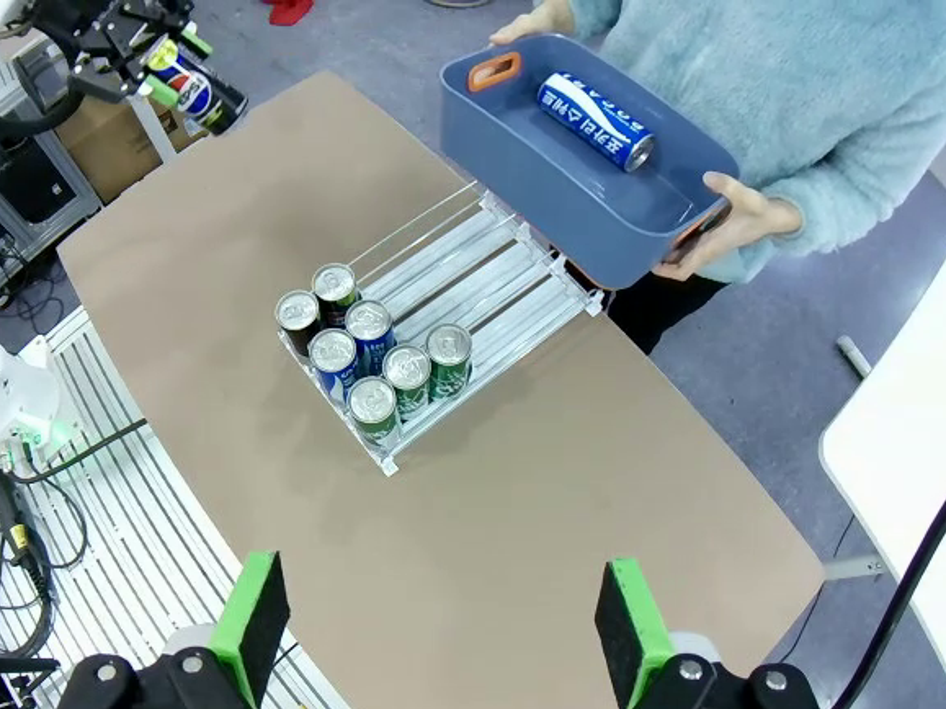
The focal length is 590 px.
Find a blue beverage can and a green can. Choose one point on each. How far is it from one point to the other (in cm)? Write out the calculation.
Blue beverage can: at (332, 350), depth ~ 63.3 cm
Green can: at (373, 399), depth ~ 61.7 cm
Gap in the image plane ~ 7.1 cm
Depth gap = 63.3 - 61.7 = 1.6 cm
Straight-line distance = sqrt(gap in the image plane**2 + depth gap**2) = sqrt(7.1**2 + 1.6**2) = 7.3 cm
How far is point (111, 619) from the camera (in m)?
0.798
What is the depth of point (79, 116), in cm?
160.9
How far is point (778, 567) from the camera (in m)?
0.688
